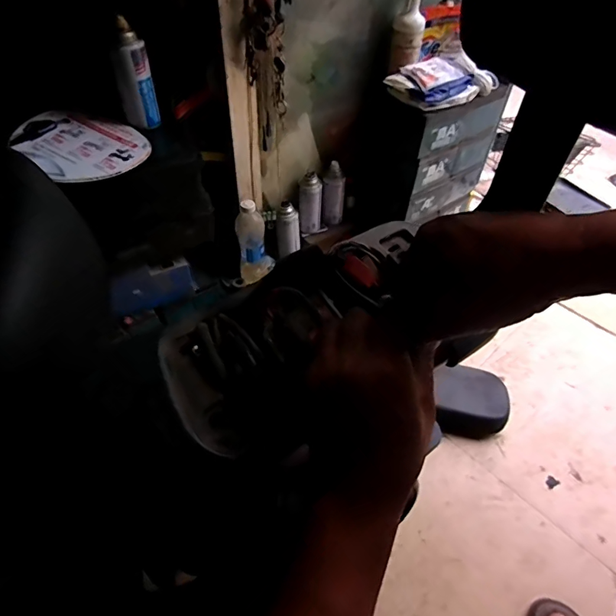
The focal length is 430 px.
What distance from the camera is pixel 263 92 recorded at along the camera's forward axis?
33.26 inches

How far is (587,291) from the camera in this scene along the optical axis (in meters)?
0.24

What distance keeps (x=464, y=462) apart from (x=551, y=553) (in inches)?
8.26

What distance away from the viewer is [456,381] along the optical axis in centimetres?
95.2

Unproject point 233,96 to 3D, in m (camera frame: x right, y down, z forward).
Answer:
(-0.142, -0.402, 0.824)

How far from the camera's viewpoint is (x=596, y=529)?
840mm

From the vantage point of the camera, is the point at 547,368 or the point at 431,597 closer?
the point at 431,597

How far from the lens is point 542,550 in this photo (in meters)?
0.80

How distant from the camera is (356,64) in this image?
0.98 metres

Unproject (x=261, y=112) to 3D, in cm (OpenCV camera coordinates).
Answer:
(-9.5, -39.5, 87.8)

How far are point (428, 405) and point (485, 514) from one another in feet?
2.27

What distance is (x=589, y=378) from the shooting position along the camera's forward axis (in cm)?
104.4

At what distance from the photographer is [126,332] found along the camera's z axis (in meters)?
0.94

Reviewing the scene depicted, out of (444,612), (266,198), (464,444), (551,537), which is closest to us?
(444,612)

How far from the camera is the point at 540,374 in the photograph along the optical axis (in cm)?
106.4

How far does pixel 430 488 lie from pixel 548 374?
1.441 ft

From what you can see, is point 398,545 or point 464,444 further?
point 464,444

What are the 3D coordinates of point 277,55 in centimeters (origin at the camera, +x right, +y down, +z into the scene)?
(-5.7, -47.5, 81.6)

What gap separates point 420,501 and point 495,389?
30.5cm

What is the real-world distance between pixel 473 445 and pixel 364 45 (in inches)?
35.95

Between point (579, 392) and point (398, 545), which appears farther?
point (579, 392)

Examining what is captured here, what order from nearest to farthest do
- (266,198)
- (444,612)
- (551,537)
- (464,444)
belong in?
(444,612) → (551,537) → (464,444) → (266,198)

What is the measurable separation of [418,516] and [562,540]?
10.36 inches
